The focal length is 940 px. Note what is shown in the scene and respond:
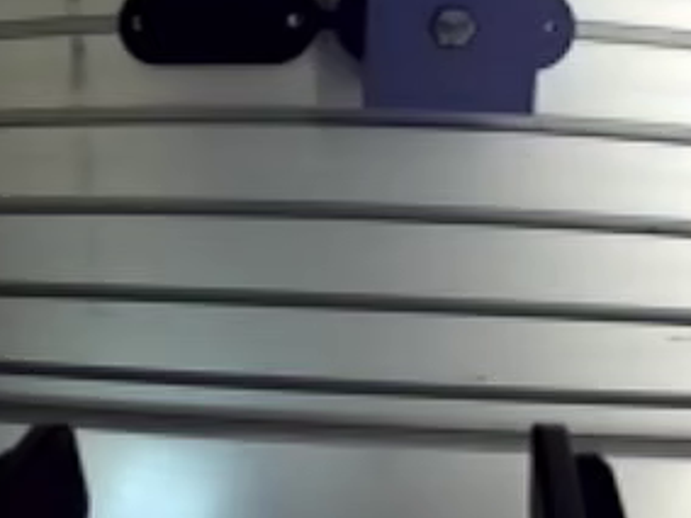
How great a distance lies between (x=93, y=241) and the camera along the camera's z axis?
1.684 feet

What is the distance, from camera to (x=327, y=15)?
463 millimetres

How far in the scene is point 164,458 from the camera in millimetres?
532

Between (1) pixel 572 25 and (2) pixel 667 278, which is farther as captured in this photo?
(2) pixel 667 278

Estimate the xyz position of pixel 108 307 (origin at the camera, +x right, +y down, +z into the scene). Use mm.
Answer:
(-136, 26, 524)

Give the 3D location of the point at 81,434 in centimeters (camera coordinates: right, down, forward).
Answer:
(-15.9, 10.1, 53.3)

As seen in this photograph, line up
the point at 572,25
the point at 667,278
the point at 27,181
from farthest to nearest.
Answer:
the point at 27,181, the point at 667,278, the point at 572,25

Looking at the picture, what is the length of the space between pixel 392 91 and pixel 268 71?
0.099 meters

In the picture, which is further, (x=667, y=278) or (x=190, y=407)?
(x=190, y=407)

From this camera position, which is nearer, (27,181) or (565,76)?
(565,76)

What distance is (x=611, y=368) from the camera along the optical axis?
19.53 inches

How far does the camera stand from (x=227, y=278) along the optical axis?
509 mm

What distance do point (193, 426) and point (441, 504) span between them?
0.151m

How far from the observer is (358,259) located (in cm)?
49.7

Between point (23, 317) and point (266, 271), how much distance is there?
0.509 ft

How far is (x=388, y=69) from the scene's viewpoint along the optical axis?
398mm

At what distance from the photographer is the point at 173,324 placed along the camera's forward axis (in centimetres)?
52.2

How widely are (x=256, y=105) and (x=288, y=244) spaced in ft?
0.249

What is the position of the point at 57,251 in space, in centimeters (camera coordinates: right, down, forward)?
(-16.6, -0.6, 51.8)

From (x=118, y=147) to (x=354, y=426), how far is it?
0.204m

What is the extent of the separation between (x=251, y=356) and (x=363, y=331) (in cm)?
6.5

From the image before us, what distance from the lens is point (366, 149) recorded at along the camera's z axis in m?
0.481

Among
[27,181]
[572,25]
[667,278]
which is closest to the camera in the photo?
[572,25]
